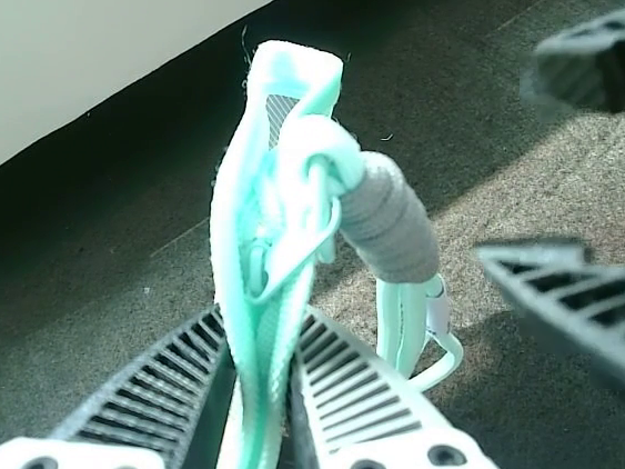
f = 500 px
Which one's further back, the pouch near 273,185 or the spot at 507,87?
spot at 507,87
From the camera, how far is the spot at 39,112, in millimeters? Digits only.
358
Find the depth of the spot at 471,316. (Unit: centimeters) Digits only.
26.6
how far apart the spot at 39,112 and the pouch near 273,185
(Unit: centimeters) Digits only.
32.0
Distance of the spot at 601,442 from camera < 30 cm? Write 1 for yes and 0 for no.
1
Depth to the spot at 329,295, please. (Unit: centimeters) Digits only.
27.7
